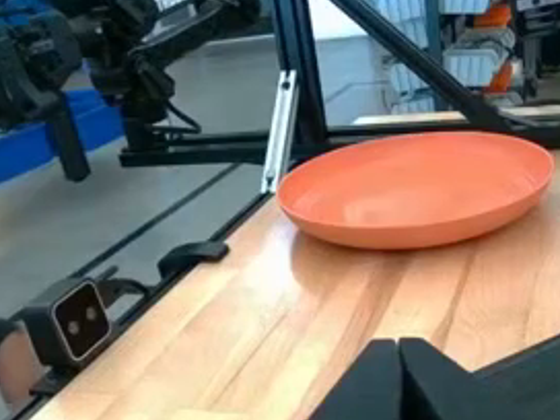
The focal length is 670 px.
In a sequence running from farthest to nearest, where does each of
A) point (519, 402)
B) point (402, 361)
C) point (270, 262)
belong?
point (270, 262) > point (519, 402) > point (402, 361)

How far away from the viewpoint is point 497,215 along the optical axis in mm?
501

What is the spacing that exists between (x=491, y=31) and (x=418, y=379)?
324.3cm

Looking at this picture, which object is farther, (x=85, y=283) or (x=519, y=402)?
(x=85, y=283)

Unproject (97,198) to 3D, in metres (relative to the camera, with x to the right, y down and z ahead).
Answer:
(-0.967, -0.054, 3.639)

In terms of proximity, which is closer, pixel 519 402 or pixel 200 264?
pixel 519 402

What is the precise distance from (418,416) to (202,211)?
3.115 m

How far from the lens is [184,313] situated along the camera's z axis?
0.493 metres

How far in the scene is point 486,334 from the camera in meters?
0.392

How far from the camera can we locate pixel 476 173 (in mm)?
614

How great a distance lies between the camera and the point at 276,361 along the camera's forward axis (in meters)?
0.409

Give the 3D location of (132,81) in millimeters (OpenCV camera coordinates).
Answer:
(-178, -156, 839)

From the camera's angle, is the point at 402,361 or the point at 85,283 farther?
the point at 85,283

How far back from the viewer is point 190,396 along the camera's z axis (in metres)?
0.391

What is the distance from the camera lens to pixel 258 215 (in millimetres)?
660

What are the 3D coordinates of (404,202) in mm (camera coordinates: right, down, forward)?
(117, -6, 617)

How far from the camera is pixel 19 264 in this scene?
2915 mm

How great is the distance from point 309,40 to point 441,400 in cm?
72.3

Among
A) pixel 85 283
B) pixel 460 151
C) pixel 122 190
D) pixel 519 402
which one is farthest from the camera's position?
pixel 122 190

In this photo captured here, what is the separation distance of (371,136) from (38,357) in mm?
475

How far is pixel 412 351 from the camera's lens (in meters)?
0.096

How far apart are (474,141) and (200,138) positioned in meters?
0.393

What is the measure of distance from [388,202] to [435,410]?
21.82 inches
